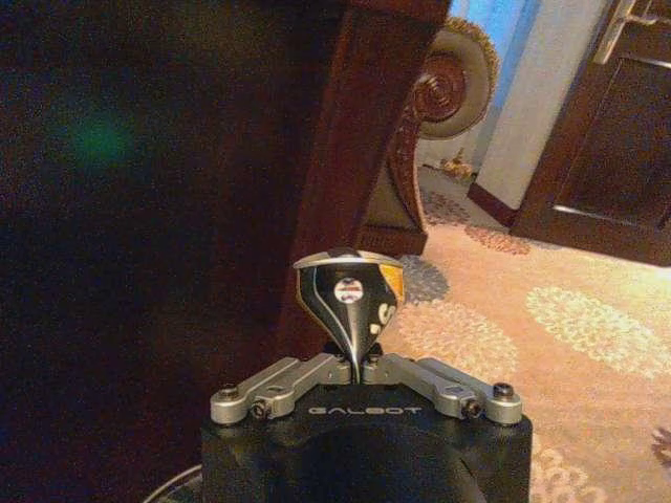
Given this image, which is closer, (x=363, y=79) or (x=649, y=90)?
(x=363, y=79)

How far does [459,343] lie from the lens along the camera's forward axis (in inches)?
42.76

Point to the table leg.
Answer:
[356,158]

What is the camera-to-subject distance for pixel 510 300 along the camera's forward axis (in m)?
1.356

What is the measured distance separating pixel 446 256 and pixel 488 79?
67.8 cm

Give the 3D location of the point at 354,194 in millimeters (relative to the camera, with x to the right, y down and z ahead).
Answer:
(22, -57, 389)

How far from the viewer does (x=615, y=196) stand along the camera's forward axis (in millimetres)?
1801

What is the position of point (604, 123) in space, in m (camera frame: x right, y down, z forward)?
(1.120, -0.538, 1.670)

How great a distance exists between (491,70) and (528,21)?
5.750 feet

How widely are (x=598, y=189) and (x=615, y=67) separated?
1.619 ft

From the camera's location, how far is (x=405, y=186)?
1179mm

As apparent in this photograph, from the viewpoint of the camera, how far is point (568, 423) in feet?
2.957

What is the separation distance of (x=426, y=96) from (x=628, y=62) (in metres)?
1.071

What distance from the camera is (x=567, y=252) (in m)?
1.872

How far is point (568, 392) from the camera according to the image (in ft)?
3.273

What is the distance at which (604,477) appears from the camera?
0.792 meters

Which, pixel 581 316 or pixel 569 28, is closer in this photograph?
pixel 581 316

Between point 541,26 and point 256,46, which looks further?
point 541,26
